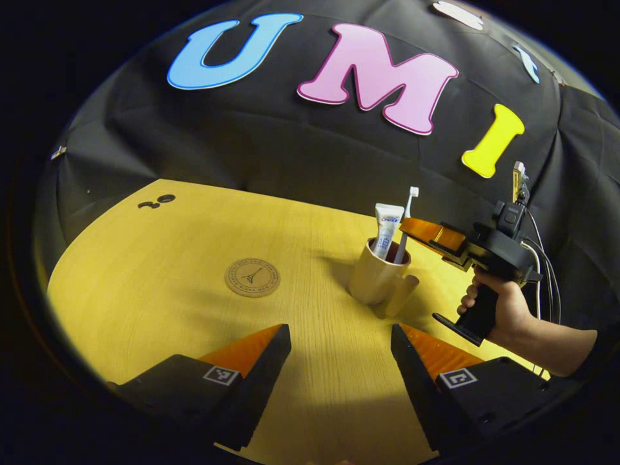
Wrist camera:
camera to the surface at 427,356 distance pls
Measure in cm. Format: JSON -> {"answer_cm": 8.2}
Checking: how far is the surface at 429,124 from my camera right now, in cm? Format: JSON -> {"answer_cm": 40.4}
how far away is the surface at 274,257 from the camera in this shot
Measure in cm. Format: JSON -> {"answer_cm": 39.1}
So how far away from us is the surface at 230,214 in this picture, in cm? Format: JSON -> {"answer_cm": 48.6}
